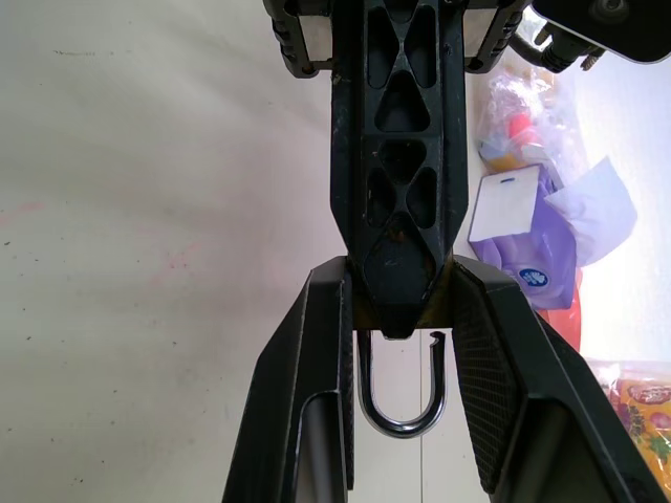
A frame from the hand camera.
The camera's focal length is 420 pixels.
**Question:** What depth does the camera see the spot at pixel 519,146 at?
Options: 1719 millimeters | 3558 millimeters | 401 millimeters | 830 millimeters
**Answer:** 401 millimeters

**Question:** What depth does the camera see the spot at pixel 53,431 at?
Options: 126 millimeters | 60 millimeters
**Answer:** 126 millimeters

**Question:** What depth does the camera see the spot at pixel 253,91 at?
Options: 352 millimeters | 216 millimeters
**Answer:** 216 millimeters

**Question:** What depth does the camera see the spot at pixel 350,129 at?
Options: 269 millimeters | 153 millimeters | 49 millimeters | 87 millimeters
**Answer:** 87 millimeters

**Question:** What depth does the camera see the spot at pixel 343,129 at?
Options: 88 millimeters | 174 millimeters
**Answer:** 88 millimeters

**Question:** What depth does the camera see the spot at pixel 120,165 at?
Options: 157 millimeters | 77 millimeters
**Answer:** 157 millimeters

